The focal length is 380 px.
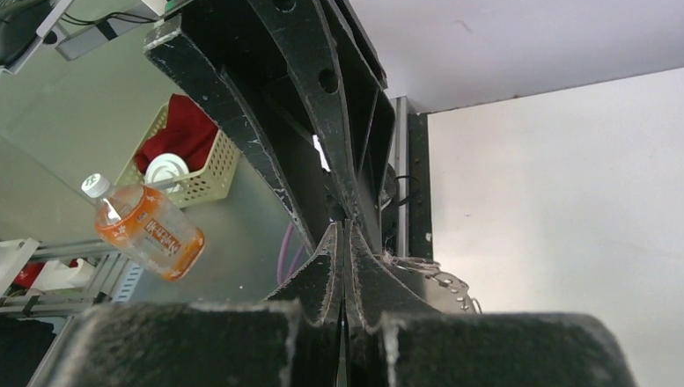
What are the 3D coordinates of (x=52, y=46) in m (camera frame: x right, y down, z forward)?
(-0.472, -0.240, 0.617)

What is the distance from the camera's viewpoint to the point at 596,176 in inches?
19.35

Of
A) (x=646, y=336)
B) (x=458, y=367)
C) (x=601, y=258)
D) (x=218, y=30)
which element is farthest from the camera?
(x=601, y=258)

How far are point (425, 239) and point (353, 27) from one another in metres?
0.39

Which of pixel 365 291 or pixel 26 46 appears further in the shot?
pixel 26 46

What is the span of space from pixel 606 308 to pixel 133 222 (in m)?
0.59

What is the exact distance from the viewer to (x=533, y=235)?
0.47m

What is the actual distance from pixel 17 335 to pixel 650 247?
97.7 cm

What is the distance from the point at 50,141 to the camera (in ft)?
4.10

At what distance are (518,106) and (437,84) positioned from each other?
0.15m

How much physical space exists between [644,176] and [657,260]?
12.2cm

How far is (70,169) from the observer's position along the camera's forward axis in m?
1.33

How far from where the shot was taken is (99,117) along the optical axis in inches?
43.55

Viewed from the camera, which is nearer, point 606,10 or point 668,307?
point 668,307

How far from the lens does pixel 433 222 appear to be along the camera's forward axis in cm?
53.3

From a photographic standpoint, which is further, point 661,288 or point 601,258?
point 601,258

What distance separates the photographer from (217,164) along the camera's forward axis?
2.286 feet

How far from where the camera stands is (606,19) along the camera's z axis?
57.3 centimetres

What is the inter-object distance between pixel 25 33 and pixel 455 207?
0.57 meters

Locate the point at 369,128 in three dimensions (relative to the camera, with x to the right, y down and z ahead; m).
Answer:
(0.013, -0.031, 0.179)

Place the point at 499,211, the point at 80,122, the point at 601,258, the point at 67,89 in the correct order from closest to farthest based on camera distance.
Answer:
1. the point at 601,258
2. the point at 499,211
3. the point at 67,89
4. the point at 80,122

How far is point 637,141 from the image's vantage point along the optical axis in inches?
19.87

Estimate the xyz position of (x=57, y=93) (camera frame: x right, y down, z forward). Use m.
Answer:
(-0.819, -0.288, 1.091)
